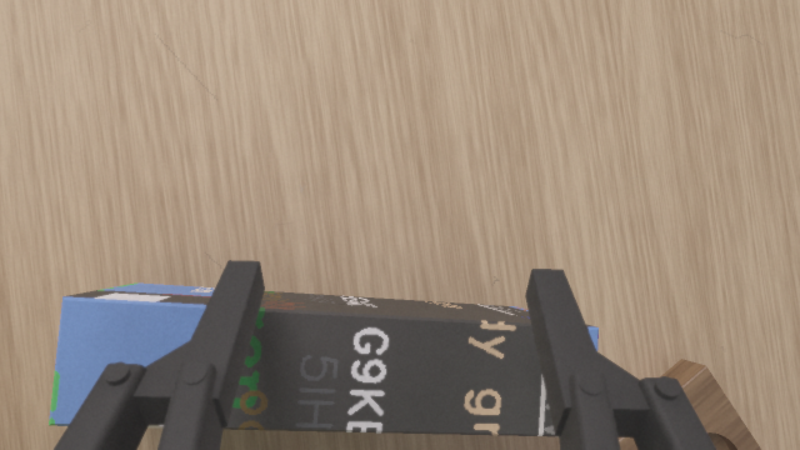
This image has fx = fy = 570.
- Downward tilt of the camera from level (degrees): 80 deg
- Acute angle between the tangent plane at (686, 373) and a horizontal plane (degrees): 89 deg
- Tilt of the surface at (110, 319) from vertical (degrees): 90 deg
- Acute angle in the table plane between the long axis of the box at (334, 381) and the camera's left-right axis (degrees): 4 deg
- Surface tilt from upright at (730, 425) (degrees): 90 deg
